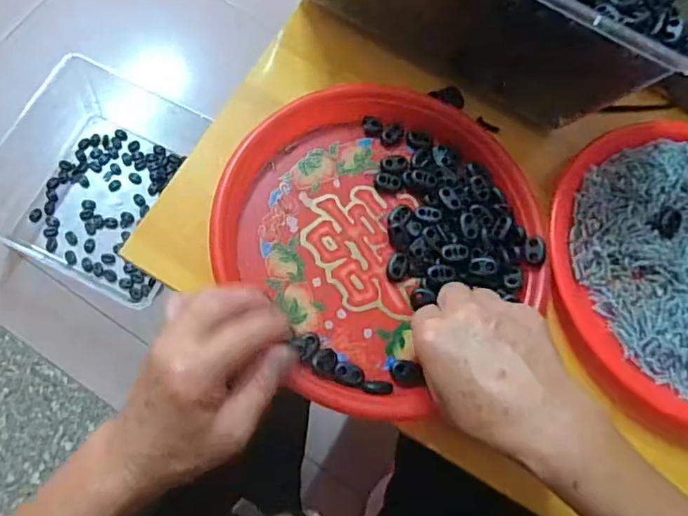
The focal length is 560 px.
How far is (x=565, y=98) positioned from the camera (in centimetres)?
46.4

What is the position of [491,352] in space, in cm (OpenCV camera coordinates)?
(7.8, 4.9, 32.8)

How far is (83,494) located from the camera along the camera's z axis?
0.992 ft

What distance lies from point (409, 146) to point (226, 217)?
0.163 m

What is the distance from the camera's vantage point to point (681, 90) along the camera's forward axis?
1.717 ft

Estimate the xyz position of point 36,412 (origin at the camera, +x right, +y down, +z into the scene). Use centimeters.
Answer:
(-45.8, 22.5, 80.1)

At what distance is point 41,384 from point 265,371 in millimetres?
645

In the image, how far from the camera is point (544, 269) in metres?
0.428

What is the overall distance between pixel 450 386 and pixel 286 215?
0.169 metres

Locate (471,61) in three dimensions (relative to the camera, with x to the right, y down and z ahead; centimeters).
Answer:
(10.3, -16.4, 46.3)

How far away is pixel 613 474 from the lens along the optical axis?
30.6cm

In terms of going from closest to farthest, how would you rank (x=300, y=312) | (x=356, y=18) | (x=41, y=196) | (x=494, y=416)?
(x=494, y=416) < (x=300, y=312) < (x=356, y=18) < (x=41, y=196)

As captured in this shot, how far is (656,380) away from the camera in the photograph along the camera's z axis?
441mm

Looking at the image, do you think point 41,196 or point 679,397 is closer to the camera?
point 679,397

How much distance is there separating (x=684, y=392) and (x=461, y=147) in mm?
232

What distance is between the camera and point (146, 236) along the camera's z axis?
392 millimetres

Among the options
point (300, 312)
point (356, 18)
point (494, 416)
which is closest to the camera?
point (494, 416)

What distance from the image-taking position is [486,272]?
0.420 meters

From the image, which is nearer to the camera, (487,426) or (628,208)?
(487,426)

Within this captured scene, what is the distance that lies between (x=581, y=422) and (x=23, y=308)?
80.2 cm

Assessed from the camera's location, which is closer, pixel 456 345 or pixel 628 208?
pixel 456 345

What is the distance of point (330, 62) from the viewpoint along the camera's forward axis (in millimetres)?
467

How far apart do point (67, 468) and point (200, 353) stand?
106 mm
